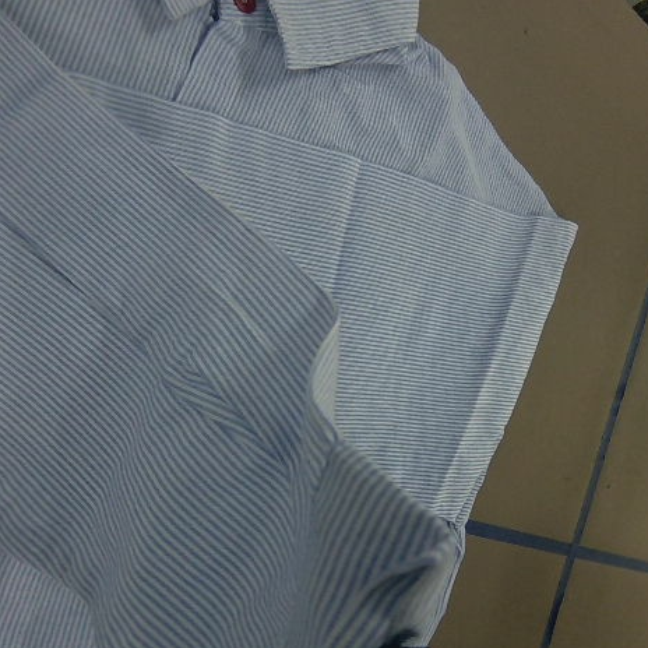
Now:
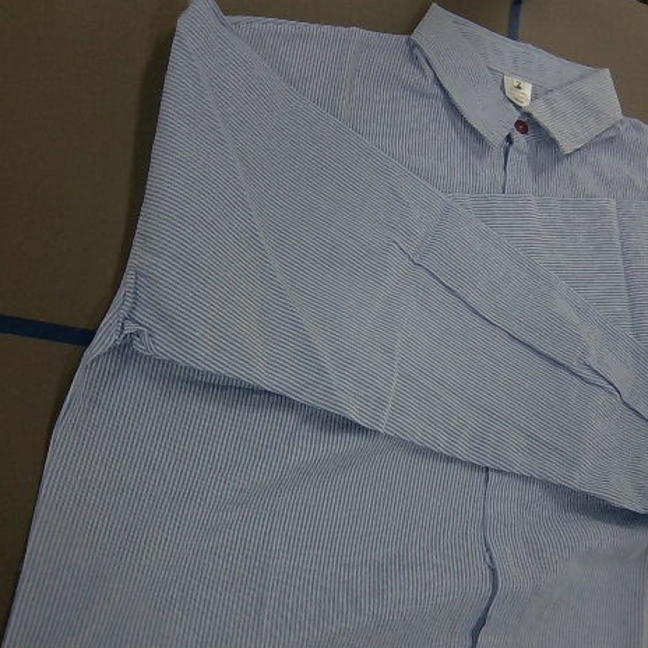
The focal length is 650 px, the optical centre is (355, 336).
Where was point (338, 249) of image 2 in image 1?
out of view
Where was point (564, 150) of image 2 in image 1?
[305, 61]
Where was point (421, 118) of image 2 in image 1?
out of view
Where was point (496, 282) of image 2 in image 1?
[108, 243]
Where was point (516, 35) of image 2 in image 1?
out of view
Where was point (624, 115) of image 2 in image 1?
[422, 37]
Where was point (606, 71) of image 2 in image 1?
out of view
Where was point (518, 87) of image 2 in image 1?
out of view
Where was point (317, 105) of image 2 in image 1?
out of view
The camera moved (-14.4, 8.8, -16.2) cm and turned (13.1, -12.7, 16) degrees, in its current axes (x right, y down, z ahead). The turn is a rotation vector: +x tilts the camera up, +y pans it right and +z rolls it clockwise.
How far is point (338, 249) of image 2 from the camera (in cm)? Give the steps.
Same point in image 1: out of view, so can't triangulate
Depth ≈ 43.1 cm
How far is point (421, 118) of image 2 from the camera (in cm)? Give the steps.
Same point in image 1: out of view, so can't triangulate
Depth ≈ 48.4 cm
